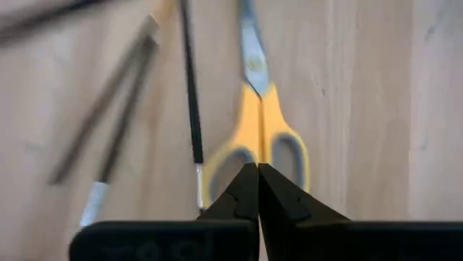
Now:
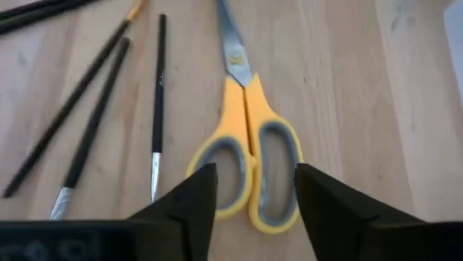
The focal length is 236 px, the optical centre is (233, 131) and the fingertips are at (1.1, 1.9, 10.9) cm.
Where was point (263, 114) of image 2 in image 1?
[277, 127]
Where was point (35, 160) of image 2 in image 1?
[74, 153]
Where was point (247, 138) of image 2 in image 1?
[261, 149]
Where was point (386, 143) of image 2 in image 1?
[394, 162]
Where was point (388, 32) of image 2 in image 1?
[421, 39]
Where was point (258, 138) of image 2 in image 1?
[271, 150]
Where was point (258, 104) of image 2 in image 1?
[273, 116]
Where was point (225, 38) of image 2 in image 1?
[245, 41]
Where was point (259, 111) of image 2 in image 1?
[273, 123]
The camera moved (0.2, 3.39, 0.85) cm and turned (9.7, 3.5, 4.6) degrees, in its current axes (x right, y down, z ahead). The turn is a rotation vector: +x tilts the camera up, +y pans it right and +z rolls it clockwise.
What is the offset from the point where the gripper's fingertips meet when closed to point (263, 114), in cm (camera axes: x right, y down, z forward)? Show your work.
Same point in image 1: (277, 127)
Lens distortion: small
Corrected for the turn = (277, 127) rotated by (-9.7, -3.5, -4.6) degrees = (264, 164)
Parallax in y = 164 - 114 = 50 px
Pixels from centre = 164 - 131 = 33 px
Depth = (focal length * move down - pixels from centre * move ahead) / parallax = (236 * 3.39 - 33 * 0.85) / 50 = (800.04 - 28.05) / 50 = 771.99 / 50 = 15.4 cm
Right of the camera = (x - centre x) * depth / focal length = (263 - 233) * 15.4 / 236 = 2.0 cm
Down from the camera = (y - centre y) * depth / focal length = (114 - 131) * 15.4 / 236 = -1.1 cm
Offset = (right, down, depth) - fingertips = (2.0, -1.1, 15.4) - (1.1, 1.9, 10.9) = (0.9, -3.0, 4.5) cm
If I closed now, would that point be between the fingertips? no
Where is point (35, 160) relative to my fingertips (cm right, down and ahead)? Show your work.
Same point in image 1: (74, 153)
Lens distortion: small
Corrected for the turn = (74, 153) rotated by (-9.7, -3.5, -4.6) degrees = (50, 211)
Parallax in y = 211 - 160 = 51 px
Pixels from centre = 211 - 131 = 80 px
Depth = (focal length * move down - pixels from centre * move ahead) / parallax = (236 * 3.39 - 80 * 0.85) / 51 = (800.04 - 68) / 51 = 732.04 / 51 = 14.4 cm
Right of the camera: about -12.3 cm
Down from the camera: about 1.8 cm
Offset = (right, down, depth) - fingertips = (-12.3, 1.8, 14.4) - (1.1, 1.9, 10.9) = (-13.4, -0.1, 3.5) cm
If I closed now, would that point be between the fingertips? no
